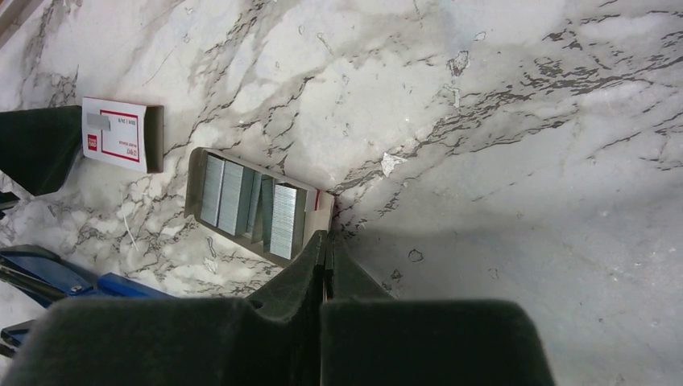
* **the point at x=473, y=51 range from camera (inches):** 4.6
* **estimated depth of the point at x=146, y=59 (inches):** 8.0
* **the point at x=639, y=240 camera range (inches):** 4.0
* **the point at x=528, y=248 camera range (inches):** 4.6
* **distance camera to the point at x=128, y=245 (inches):** 9.4
* **the point at x=167, y=64 distance from lens (inches):** 7.6
* **the point at x=54, y=86 distance to camera (inches):** 10.3
